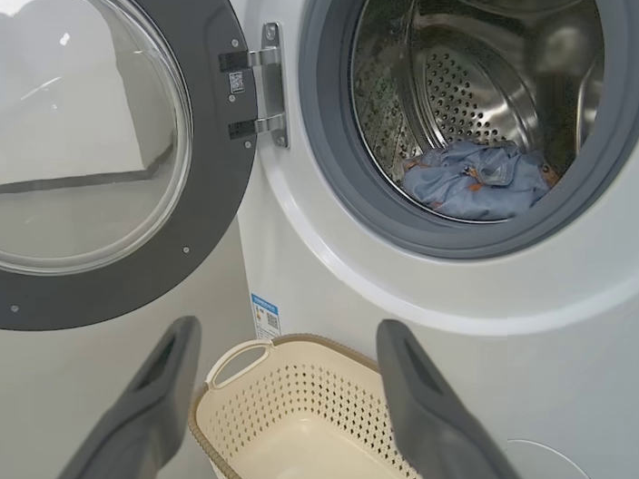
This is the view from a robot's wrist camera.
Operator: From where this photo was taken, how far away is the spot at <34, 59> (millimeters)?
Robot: 364 mm
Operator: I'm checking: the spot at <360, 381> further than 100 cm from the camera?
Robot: no
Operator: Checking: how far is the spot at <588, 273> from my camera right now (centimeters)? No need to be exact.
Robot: 38 cm
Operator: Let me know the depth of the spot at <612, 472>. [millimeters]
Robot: 414 mm
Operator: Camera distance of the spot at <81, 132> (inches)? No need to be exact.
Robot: 16 in
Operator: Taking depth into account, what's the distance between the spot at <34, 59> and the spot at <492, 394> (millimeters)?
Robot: 540 mm
